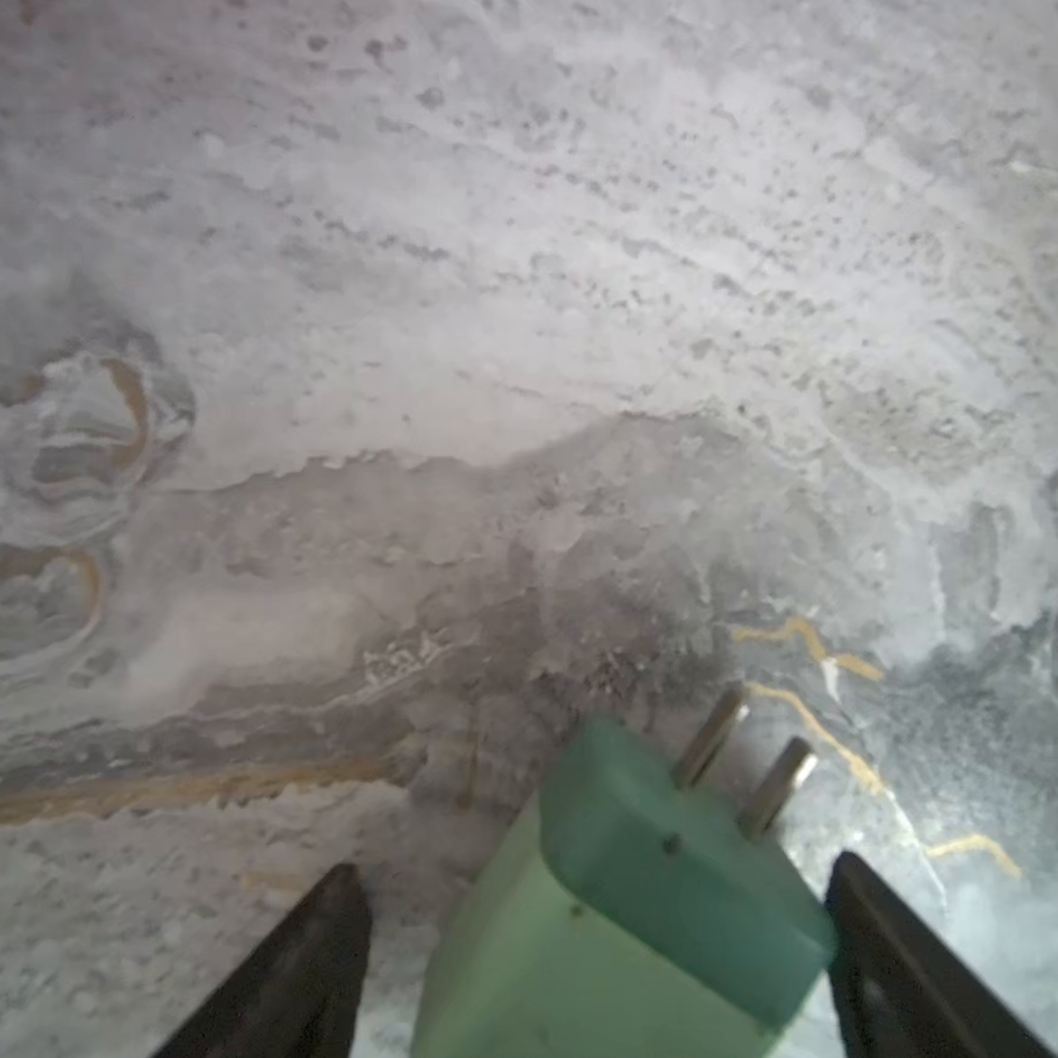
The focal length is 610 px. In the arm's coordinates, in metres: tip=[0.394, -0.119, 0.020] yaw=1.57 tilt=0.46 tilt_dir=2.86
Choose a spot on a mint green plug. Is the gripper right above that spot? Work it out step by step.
Mint green plug: pixel (616, 915)
Where the gripper would land: (597, 879)
Error right in the picture ~ -0.001 m
Error up in the picture ~ 0.009 m (measured parallel to the ground, though from here the point appears below the landing spot)
Picture right, in the arm's axes = (cos(yaw), sin(yaw)) = (cos(1.57), sin(1.57)) = (0.001, 1.000)
Picture up, in the arm's axes = (-sin(yaw), cos(yaw)) = (-1.000, 0.001)
Move = error right * picture right + error up * picture up = -0.001 * (0.001, 1.000) + 0.009 * (-1.000, 0.001) = (-0.009, -0.001) m
Target = tip + move = (0.394, -0.119) + (-0.009, -0.001) = (0.385, -0.120) m
Length of the move = sqrt((-0.009)**2 + (-0.001)**2) = 0.009 m
Lined up (within 0.02 m)? 0.009 < 0.02, so yes
